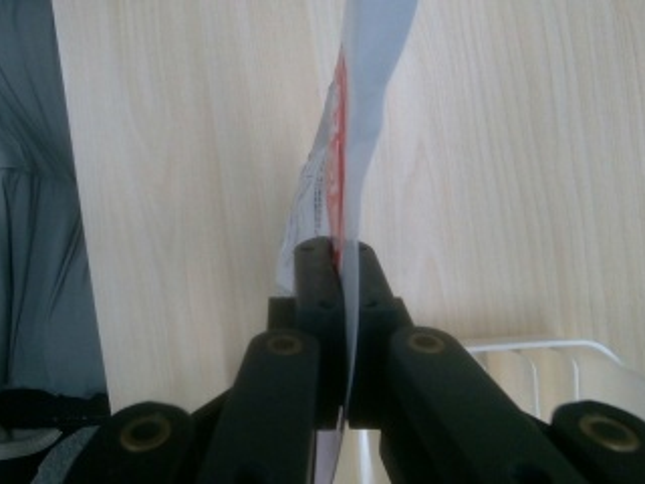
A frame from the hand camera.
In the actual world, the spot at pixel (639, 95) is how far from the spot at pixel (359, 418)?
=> 371 millimetres
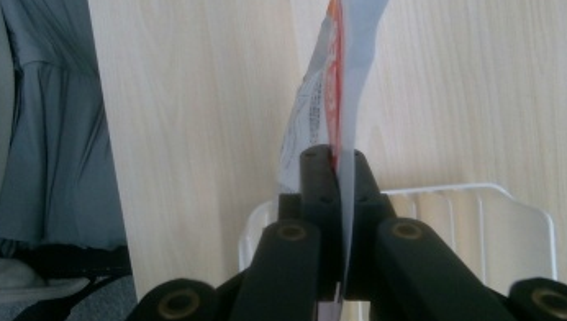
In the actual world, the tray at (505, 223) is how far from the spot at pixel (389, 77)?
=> 166 millimetres
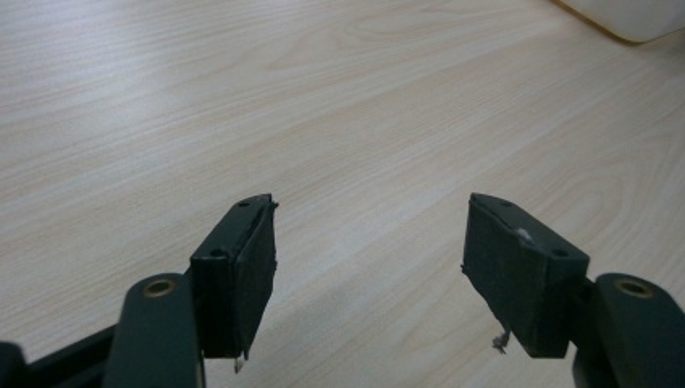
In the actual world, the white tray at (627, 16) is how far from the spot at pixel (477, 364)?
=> 332 millimetres
